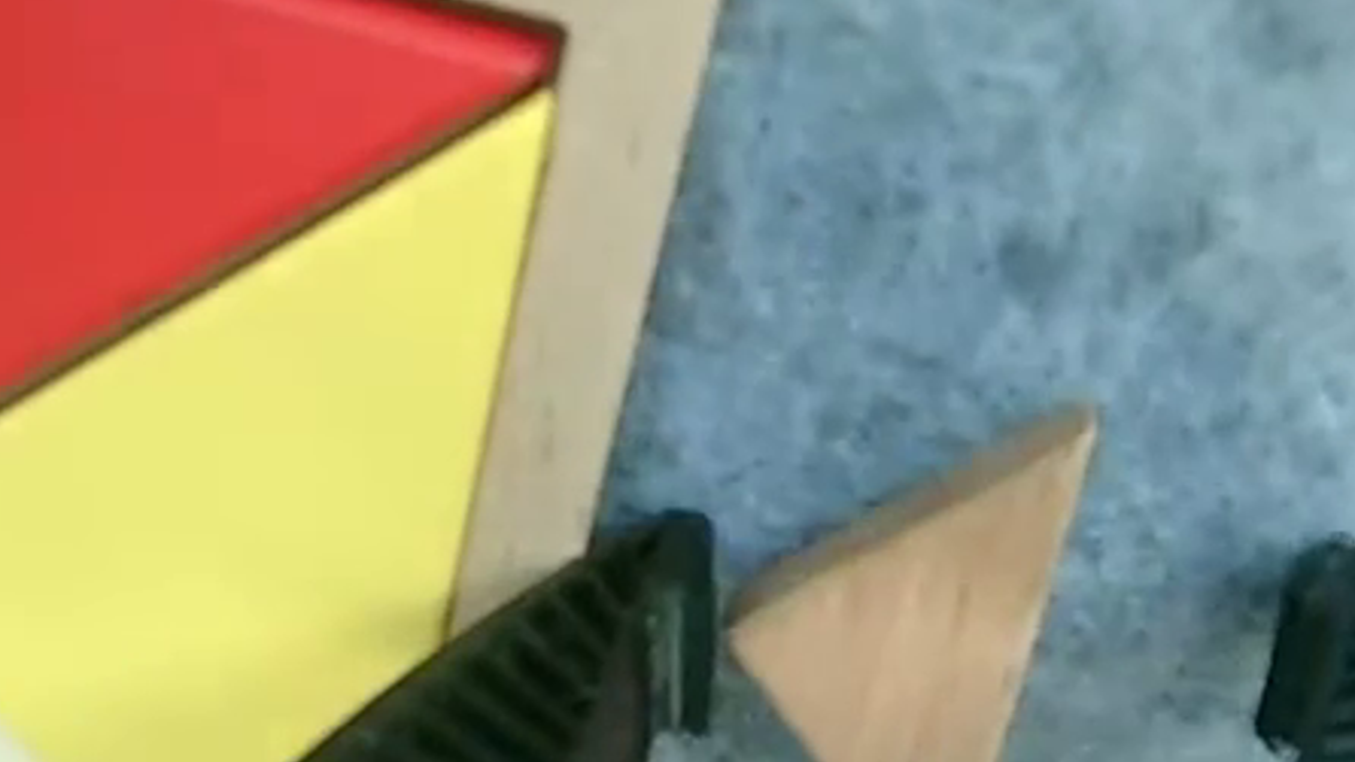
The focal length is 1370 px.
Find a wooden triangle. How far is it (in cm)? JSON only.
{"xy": [885, 639], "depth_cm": 10.9}
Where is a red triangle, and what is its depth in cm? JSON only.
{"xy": [56, 107], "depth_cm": 9.5}
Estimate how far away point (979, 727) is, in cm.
11.1
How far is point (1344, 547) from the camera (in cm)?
10.9
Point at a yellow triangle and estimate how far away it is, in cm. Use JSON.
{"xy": [183, 560], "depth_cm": 10.7}
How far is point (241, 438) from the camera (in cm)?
10.4
